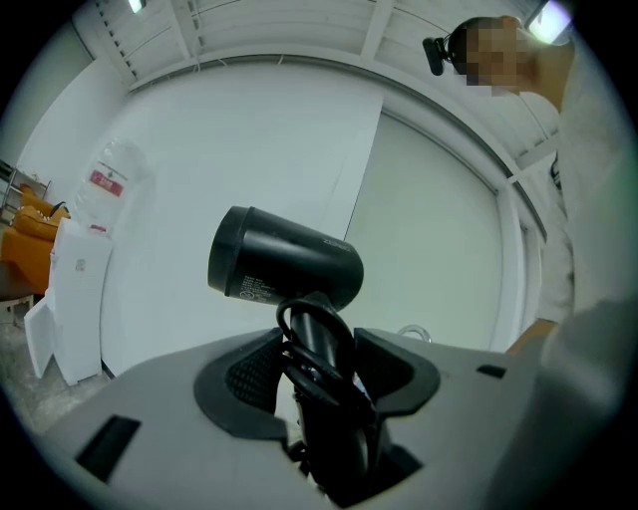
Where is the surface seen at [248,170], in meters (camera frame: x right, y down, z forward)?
(-0.289, -0.350, 0.540)

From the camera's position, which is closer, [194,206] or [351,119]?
[194,206]

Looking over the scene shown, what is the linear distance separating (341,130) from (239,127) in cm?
52.4

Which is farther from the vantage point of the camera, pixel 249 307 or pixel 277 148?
pixel 277 148

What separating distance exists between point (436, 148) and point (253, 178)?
59.72 inches

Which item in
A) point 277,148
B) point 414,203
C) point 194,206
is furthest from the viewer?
point 414,203

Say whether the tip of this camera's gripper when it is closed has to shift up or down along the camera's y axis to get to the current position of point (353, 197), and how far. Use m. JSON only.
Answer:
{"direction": "up", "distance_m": 0.281}

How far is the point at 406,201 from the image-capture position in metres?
0.817

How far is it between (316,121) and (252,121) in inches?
13.32

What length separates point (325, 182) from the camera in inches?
22.13

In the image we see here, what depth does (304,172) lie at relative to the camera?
0.561 m

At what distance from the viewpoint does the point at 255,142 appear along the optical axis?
1.872 feet

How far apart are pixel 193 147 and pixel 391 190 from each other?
1124mm

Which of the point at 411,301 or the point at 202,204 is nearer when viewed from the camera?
the point at 202,204

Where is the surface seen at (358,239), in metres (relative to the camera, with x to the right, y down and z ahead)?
(0.196, -0.080, 0.731)

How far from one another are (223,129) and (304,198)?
0.632 meters

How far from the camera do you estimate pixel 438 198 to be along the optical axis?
0.867 metres

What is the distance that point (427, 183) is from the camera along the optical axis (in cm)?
87.5

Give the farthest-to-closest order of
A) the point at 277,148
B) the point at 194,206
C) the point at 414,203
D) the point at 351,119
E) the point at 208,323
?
the point at 414,203 > the point at 351,119 > the point at 277,148 > the point at 194,206 > the point at 208,323

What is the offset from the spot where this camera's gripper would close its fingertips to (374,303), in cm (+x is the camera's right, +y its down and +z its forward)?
(26.0, 17.9, 57.8)

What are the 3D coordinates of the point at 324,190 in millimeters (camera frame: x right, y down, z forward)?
(21, -251, 555)

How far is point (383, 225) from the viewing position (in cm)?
76.5

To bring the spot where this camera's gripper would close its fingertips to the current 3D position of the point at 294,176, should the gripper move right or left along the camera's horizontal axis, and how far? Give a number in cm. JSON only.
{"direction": "left", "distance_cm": 10.5}

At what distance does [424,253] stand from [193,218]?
114.9cm

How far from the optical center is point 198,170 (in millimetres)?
519

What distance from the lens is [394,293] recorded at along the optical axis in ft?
2.329

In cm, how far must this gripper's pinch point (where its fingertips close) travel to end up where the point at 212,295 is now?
50.7
